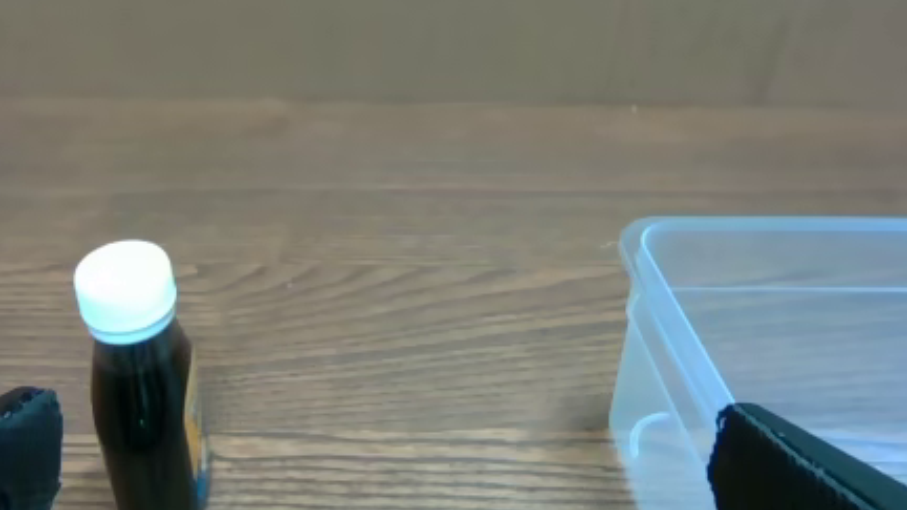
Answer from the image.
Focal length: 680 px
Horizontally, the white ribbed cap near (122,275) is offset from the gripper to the left.
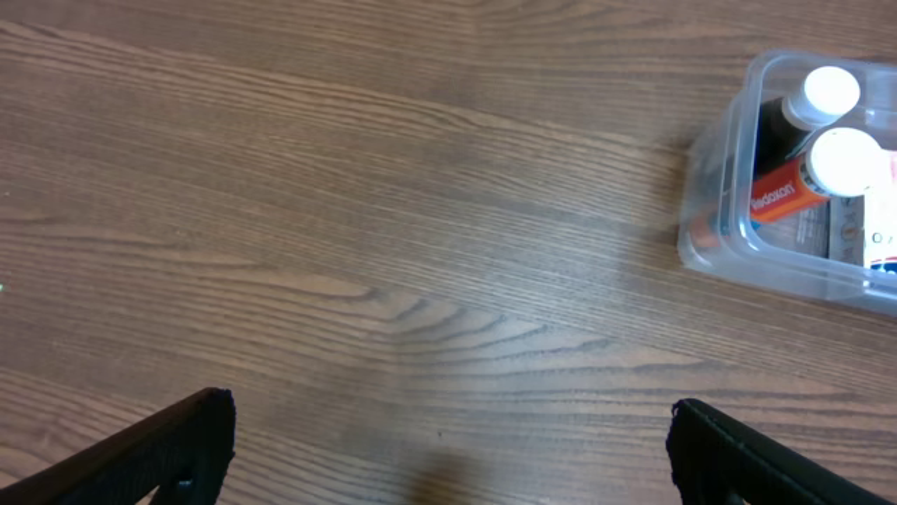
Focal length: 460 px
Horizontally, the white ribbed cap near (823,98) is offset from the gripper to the right.
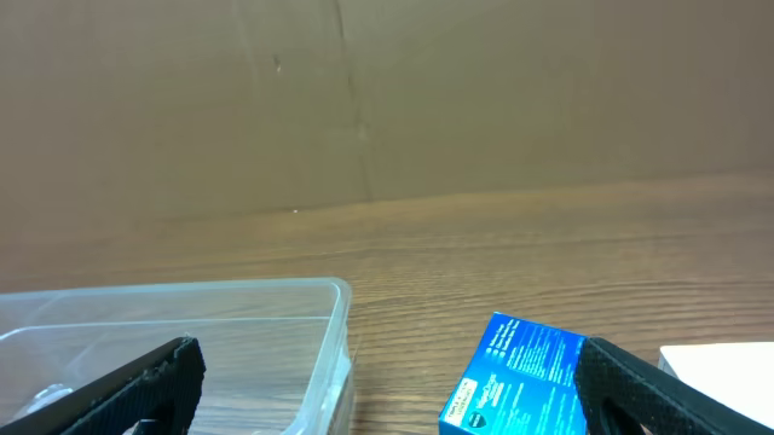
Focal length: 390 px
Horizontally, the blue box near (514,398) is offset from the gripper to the right.
